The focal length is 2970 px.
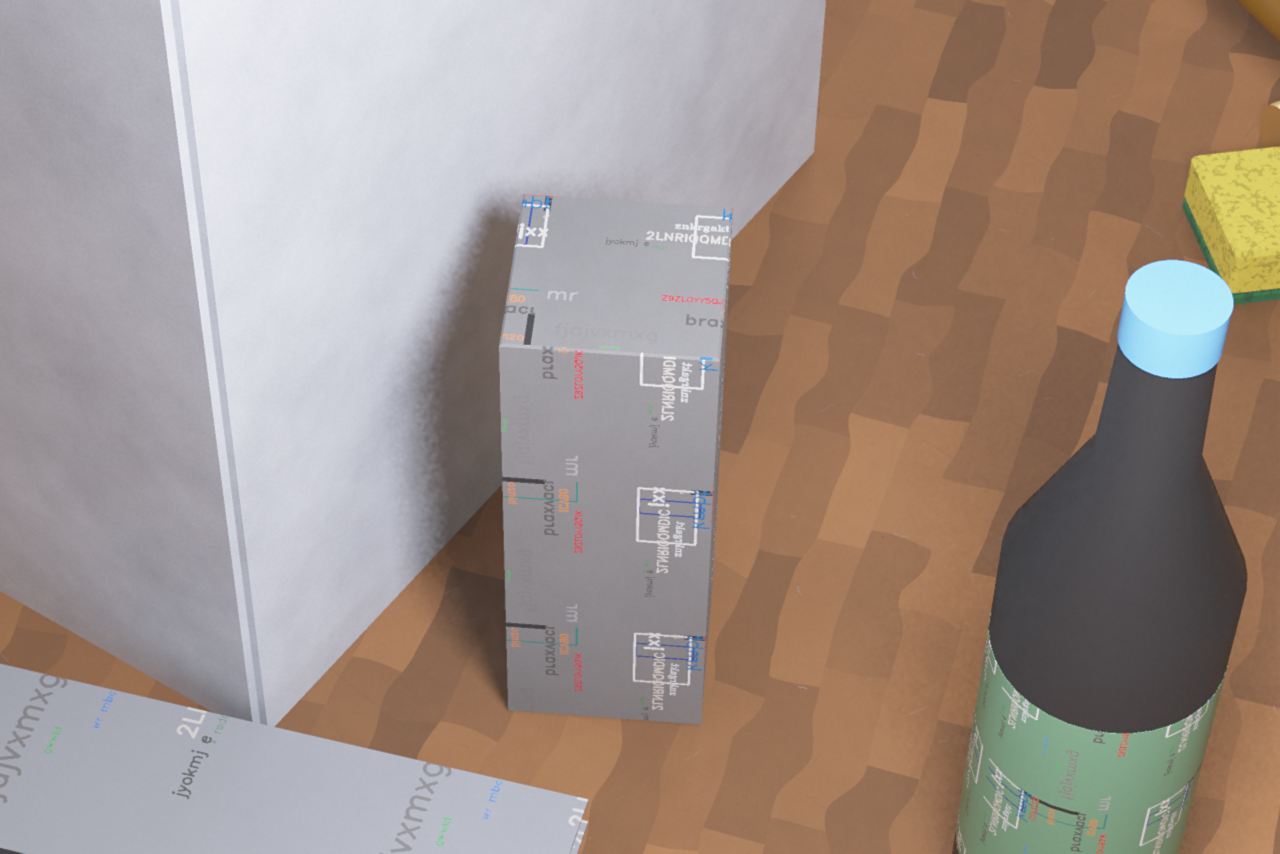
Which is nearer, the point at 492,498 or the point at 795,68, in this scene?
the point at 492,498

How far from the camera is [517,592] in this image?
1.058 m

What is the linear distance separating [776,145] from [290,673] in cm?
34.1

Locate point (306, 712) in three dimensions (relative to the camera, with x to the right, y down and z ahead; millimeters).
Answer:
(-124, 106, 1107)

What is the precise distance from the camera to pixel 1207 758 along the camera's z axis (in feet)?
3.605

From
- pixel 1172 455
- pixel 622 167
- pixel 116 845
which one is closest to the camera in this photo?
pixel 1172 455

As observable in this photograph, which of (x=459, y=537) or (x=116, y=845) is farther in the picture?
(x=459, y=537)

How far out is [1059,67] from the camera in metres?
1.369

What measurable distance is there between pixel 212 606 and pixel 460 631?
116 millimetres

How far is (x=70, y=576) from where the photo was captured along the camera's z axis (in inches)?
43.43

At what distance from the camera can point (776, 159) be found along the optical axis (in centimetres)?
129.1

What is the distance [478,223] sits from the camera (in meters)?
1.071

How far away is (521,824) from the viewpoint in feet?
3.464

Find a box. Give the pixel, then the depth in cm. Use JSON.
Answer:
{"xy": [612, 454], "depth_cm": 100.1}

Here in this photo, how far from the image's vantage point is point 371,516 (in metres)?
1.097

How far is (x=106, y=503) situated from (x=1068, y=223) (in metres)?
0.463

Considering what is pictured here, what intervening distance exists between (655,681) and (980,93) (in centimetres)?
39.2

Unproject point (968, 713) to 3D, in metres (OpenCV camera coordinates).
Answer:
(0.123, 0.107, 1.111)
